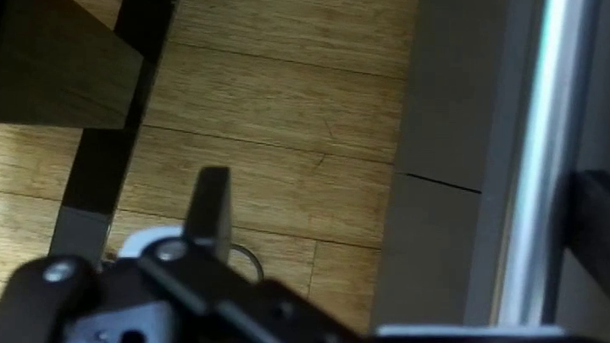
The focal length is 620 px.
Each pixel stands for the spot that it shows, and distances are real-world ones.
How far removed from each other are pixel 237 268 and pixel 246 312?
92.0 cm

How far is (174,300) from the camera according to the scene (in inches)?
4.15

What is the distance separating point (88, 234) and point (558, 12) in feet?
2.645

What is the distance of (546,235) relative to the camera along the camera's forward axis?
0.154m

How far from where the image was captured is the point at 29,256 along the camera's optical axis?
96.5 centimetres

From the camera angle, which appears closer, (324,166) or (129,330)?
(129,330)

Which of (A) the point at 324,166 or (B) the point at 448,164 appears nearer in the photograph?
(B) the point at 448,164

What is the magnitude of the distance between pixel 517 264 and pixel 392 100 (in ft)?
2.796

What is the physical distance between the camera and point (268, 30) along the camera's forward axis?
970mm

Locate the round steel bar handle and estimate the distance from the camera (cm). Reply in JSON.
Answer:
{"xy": [550, 85], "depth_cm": 15.4}

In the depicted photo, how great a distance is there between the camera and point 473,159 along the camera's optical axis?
566 millimetres

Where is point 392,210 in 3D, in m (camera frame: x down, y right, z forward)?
(0.054, 0.123, 0.889)

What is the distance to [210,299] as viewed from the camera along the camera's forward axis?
9.6cm

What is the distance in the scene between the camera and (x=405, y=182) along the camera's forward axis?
840 mm

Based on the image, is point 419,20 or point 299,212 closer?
point 419,20

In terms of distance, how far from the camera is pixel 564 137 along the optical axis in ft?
0.505

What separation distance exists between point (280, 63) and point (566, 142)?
84.5 cm

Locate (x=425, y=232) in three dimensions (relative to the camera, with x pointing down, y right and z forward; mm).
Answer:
(66, 131, 695)
